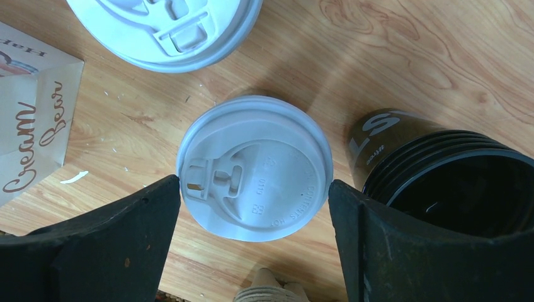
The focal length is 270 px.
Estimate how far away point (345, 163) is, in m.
0.26
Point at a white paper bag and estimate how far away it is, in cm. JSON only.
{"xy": [39, 70], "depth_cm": 17.4}
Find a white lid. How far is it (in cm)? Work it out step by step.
Position in the image: (254, 167)
Edges: (181, 186), (330, 150)
Apparent size = √((330 - 181)² + (186 - 150)²) = 153 px
Physical size ≈ 8.1 cm
Depth = focal length × physical size / apparent size = 270 × 8.1 / 153 = 14.3 cm
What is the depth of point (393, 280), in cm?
7.3
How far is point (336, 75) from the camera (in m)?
0.22
